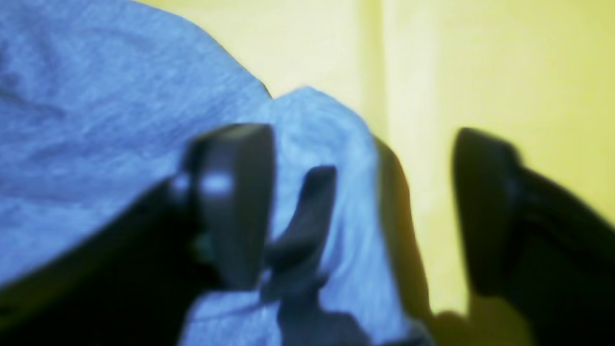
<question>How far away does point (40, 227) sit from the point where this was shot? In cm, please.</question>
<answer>17.4</answer>
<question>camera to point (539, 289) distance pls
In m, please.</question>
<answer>0.070</answer>
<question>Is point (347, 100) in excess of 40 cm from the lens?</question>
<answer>No.</answer>
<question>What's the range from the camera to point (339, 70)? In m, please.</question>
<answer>0.207</answer>
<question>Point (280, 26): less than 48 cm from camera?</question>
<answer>Yes.</answer>
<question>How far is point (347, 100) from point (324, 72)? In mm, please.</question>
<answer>21</answer>
